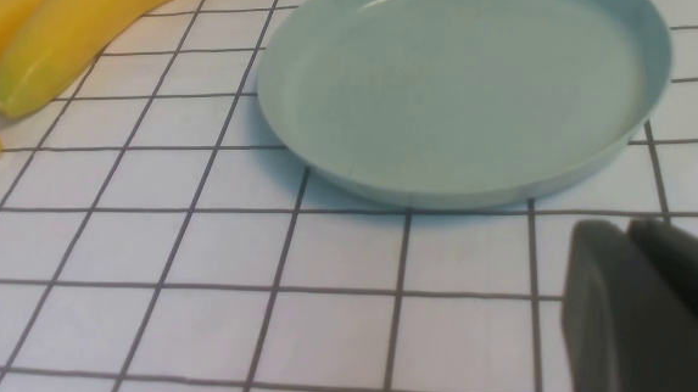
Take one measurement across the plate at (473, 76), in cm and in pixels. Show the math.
Physical size ≈ 19.0 cm
Opposite edges: (260, 77), (669, 77)
Apparent size = 669 − 260 = 409 px
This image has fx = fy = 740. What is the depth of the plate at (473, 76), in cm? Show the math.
Depth = focal length × physical size ÷ apparent size = 740 × 19.0 ÷ 409 = 34.4 cm
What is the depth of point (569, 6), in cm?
38.1
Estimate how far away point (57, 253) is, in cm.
32.8
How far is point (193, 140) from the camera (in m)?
0.371
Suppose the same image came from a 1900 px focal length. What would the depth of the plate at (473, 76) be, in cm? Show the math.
Depth = focal length × physical size ÷ apparent size = 1900 × 19.0 ÷ 409 = 88.3 cm
